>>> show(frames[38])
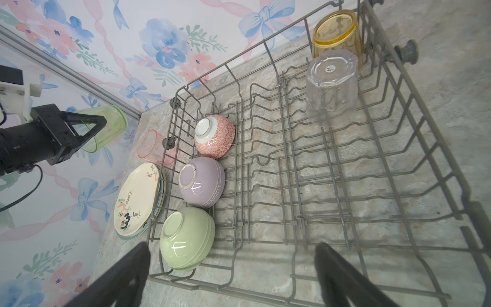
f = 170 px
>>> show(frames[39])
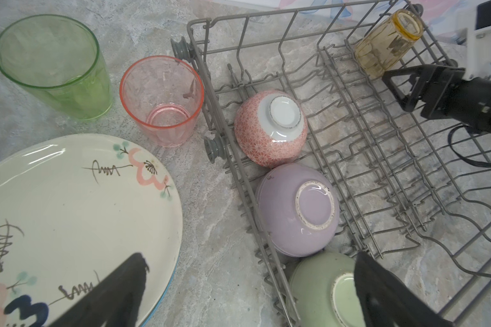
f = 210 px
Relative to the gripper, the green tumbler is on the left.
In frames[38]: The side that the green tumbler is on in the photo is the left.
